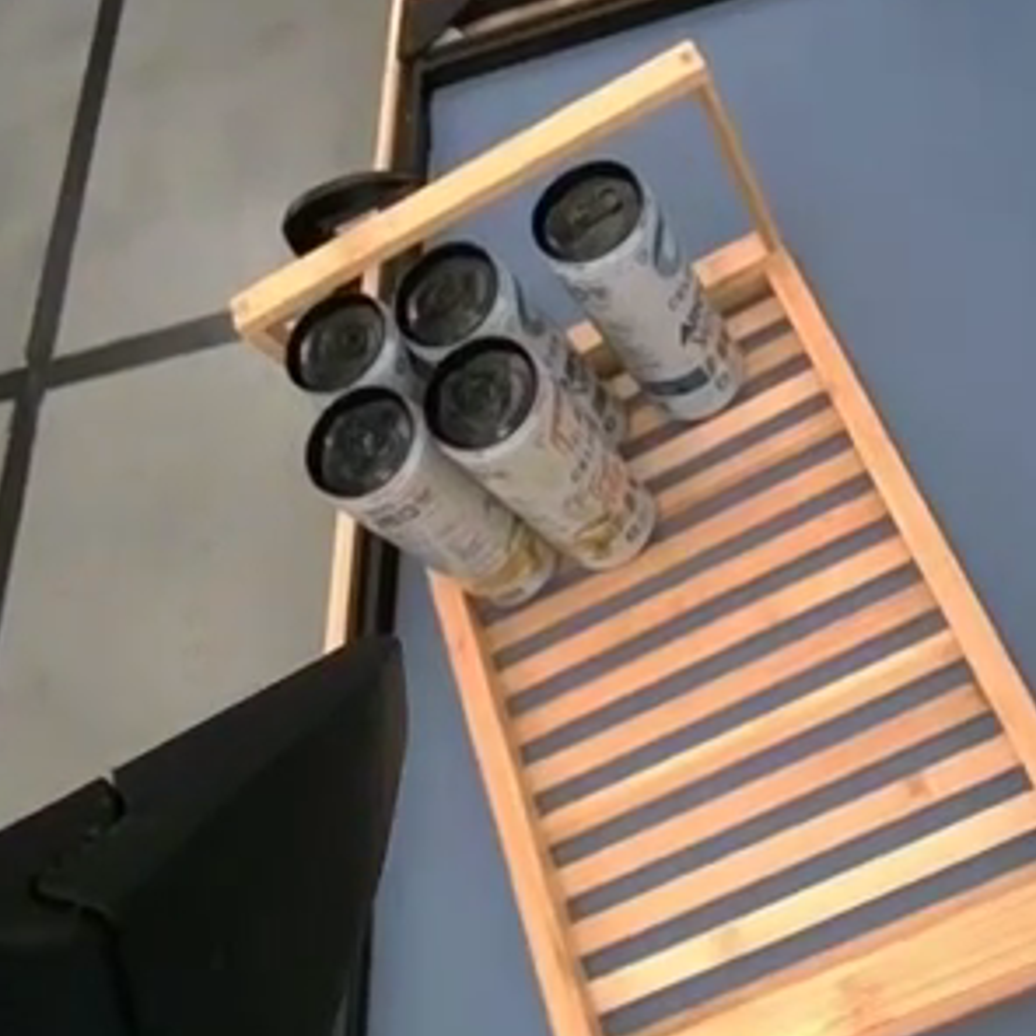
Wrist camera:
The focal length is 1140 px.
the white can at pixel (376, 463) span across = 4.6 centimeters.
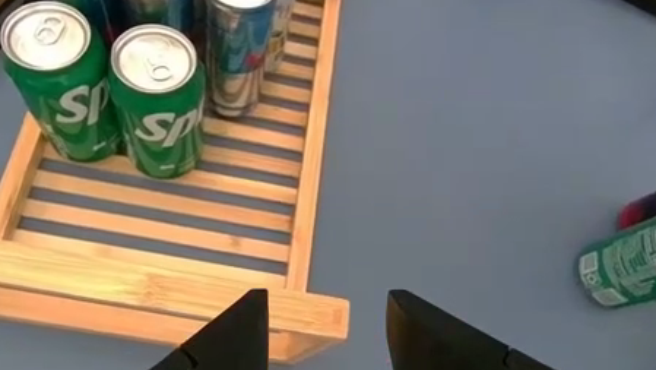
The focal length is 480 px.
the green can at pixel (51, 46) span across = 6.2 centimeters.
